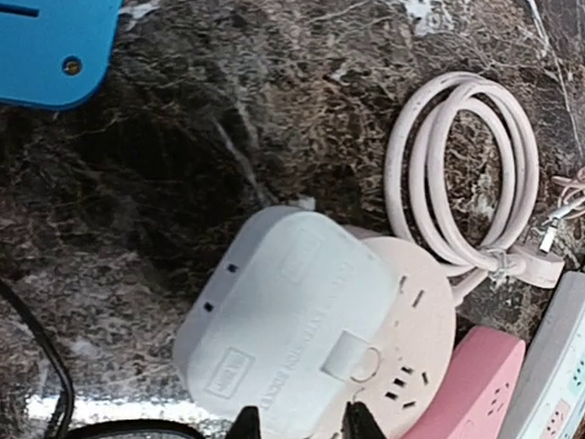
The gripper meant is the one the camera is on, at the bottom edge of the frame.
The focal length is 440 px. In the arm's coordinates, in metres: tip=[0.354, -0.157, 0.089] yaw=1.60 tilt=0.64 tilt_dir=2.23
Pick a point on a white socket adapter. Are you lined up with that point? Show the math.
White socket adapter: at (280, 328)
Where the gripper would land if it went straight down: (255, 378)
Gap right in the image: about 0.008 m
Gap up in the image: about 0.014 m
Image right, in the arm's axes = (cos(yaw), sin(yaw)) = (cos(1.60), sin(1.60)) = (-0.029, 1.000)
Image up, in the arm's axes = (-sin(yaw), cos(yaw)) = (-1.000, -0.029)
Move = gap right * image right + gap up * image up = 0.008 * (-0.029, 1.000) + 0.014 * (-1.000, -0.029) = (-0.014, 0.008) m
Target = tip + move = (0.354, -0.157) + (-0.014, 0.008) = (0.340, -0.149) m
Length of the move = sqrt((-0.014)^2 + 0.008^2) = 0.016 m
Lined up (within 0.02 m)? 0.016 < 0.02, so yes
